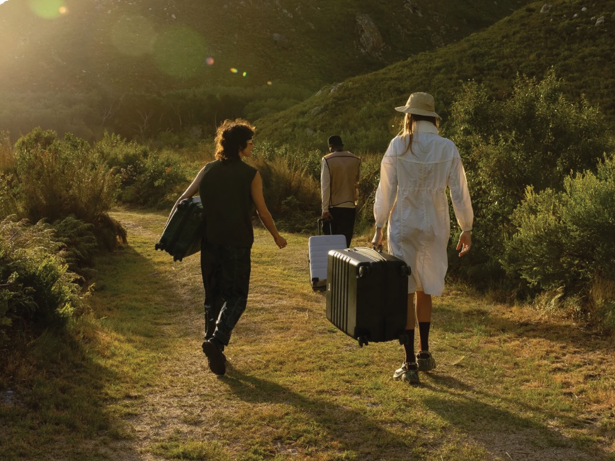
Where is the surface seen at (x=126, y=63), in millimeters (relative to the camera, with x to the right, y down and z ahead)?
(-16255, -14966, 58029)

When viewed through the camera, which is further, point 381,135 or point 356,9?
point 356,9

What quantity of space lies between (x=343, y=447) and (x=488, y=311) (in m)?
4.55

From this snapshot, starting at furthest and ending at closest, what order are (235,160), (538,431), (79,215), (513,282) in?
(79,215) → (513,282) → (235,160) → (538,431)

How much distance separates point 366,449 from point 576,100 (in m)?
26.8

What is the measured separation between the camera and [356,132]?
29.7 m

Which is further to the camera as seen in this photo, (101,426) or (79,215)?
(79,215)

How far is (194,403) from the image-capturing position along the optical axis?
192 inches

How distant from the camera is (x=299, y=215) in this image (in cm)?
1596

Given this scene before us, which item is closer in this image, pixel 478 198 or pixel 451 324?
pixel 451 324

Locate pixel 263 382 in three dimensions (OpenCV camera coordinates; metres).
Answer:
(-0.36, 1.26, 5.37)

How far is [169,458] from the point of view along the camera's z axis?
154 inches

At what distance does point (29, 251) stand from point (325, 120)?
96.7ft

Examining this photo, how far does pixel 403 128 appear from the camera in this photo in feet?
16.9

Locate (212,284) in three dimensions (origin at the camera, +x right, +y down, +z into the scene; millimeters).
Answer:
(-823, 464, 5582)

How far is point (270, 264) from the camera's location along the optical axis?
36.1 ft

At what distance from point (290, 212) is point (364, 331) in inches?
464

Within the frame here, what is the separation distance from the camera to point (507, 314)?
7891 mm

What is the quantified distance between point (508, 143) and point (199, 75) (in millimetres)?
52561

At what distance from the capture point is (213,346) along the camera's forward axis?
5.35 m

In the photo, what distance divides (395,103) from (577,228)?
89.4 feet

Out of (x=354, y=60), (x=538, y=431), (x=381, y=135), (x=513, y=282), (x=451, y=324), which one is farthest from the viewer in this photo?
(x=354, y=60)

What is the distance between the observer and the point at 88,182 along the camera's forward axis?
36.4 ft
